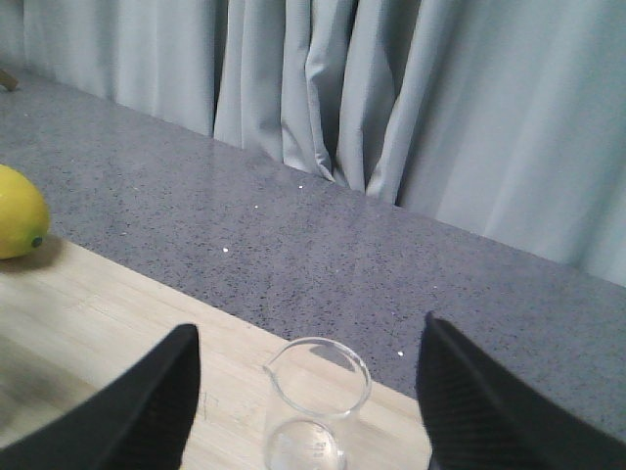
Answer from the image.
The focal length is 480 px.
<question>After a 300 millimeters push forward along its pointing axis, is the end effector still shy of the lemon?</question>
<answer>nope</answer>
<question>How far apart sideways are the gripper tips and the lemon, and in what direction, in mm? Tell me briefly.</question>
<answer>My estimate is 198 millimeters to the left.</answer>
